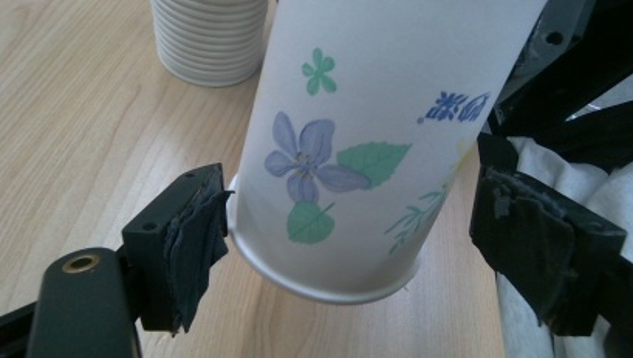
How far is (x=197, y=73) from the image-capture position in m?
0.226

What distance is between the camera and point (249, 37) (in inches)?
8.67

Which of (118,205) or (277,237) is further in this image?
(118,205)

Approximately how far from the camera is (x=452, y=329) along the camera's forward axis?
0.624ft

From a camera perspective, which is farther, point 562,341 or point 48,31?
point 48,31

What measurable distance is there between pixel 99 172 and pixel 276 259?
0.133m

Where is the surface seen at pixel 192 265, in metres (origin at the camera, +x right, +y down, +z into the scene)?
(-0.031, 0.022, 0.085)

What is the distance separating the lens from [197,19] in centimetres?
19.4

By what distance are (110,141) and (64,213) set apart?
4.8 cm

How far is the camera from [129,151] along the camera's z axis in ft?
0.641

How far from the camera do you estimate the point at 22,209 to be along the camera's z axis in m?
0.165

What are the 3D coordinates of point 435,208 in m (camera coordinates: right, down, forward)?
(0.037, 0.009, 0.105)

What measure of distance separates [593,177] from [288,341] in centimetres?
27.7

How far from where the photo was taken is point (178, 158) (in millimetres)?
201

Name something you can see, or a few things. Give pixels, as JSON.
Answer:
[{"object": "paper cup", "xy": [375, 140]}]

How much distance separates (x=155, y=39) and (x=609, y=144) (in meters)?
0.399

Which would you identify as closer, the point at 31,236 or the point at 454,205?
the point at 31,236

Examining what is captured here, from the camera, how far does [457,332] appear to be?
190 millimetres
